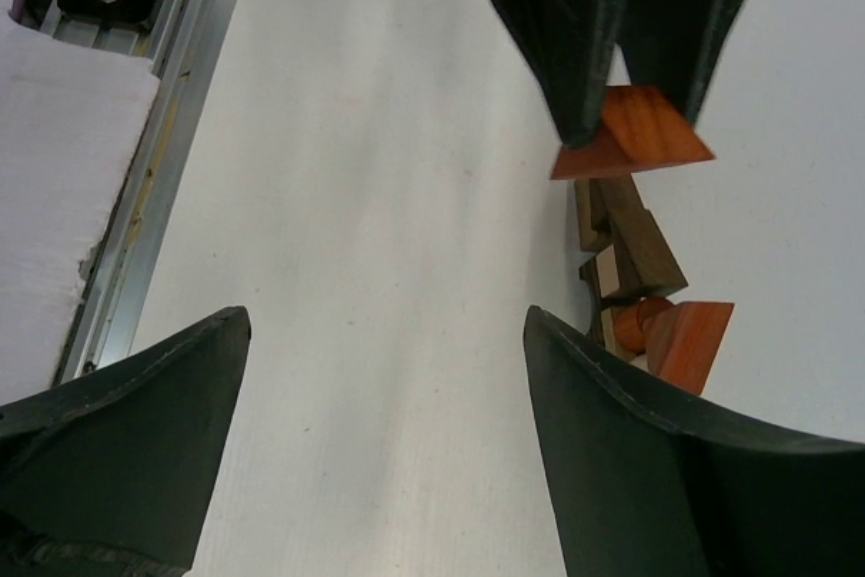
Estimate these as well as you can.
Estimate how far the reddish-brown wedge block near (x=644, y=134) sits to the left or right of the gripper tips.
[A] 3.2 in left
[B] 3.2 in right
B
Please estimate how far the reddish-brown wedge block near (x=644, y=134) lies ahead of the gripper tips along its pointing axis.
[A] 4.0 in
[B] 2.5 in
B
